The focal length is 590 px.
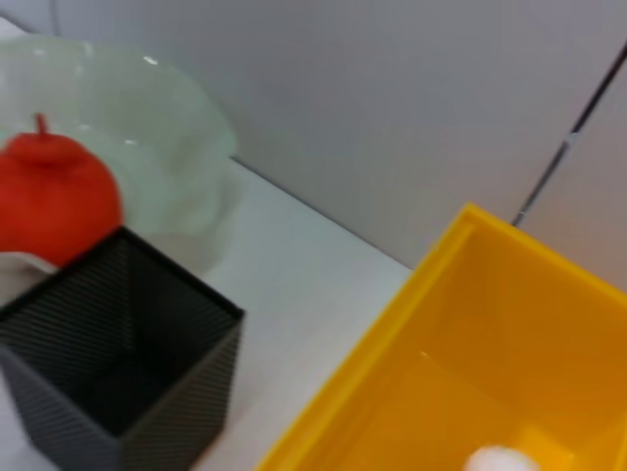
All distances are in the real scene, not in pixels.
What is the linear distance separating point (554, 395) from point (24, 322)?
0.901 feet

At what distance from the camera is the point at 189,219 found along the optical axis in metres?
0.371

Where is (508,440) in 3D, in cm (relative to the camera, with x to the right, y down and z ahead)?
(11.0, 11.8, 34.9)

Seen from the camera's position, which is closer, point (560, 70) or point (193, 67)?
point (560, 70)

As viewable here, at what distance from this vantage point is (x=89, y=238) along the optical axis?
35.4 centimetres

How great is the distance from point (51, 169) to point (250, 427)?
18.4 cm

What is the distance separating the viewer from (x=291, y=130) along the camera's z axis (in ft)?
1.363

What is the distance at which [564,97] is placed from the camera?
0.981ft

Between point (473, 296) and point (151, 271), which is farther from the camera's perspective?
point (473, 296)

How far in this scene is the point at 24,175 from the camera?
1.103 ft

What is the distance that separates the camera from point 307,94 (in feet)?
1.276

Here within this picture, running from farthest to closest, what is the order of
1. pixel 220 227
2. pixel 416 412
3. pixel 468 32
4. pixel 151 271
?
pixel 220 227 → pixel 416 412 → pixel 468 32 → pixel 151 271

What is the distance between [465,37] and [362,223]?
159mm

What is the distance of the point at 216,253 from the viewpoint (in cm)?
40.3

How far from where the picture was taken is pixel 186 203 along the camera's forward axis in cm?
38.9

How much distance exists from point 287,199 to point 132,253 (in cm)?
19.7

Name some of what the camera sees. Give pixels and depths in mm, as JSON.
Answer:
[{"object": "holder", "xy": [109, 393], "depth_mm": 317}]

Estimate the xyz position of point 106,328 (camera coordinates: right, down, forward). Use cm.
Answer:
(-10.5, 4.5, 29.4)
